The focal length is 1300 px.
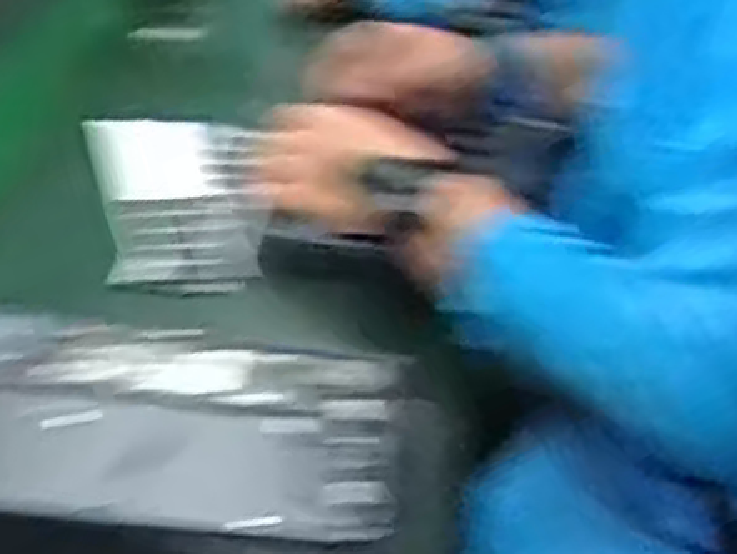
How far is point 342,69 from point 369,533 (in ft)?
2.36

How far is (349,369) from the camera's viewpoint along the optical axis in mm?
749

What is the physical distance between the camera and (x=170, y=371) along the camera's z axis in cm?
74.2

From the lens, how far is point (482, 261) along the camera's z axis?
82.3 centimetres

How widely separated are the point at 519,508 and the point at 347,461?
23.1 cm

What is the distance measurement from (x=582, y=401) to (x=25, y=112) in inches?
22.66

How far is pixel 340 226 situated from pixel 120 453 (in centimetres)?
25.6

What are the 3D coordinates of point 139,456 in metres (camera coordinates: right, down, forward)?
(-0.124, 0.097, 0.698)

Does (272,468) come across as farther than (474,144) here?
No

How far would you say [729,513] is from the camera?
855mm

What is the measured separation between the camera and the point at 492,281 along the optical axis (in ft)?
2.67

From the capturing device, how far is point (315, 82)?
131.5cm

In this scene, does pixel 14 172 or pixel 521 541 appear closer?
pixel 521 541

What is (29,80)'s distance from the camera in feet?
3.78

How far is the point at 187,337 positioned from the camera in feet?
2.53

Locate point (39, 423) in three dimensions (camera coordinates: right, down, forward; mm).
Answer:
(-179, 79, 699)

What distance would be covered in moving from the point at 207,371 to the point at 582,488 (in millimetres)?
266

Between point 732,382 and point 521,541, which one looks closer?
point 732,382

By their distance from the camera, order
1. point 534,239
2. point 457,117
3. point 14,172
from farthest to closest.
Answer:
point 457,117
point 14,172
point 534,239

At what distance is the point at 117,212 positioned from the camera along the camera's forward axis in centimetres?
102.4

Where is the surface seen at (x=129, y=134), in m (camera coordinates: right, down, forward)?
(-0.205, -0.122, 1.110)

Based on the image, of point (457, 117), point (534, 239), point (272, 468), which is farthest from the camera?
point (457, 117)

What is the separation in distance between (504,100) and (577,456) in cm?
38.1
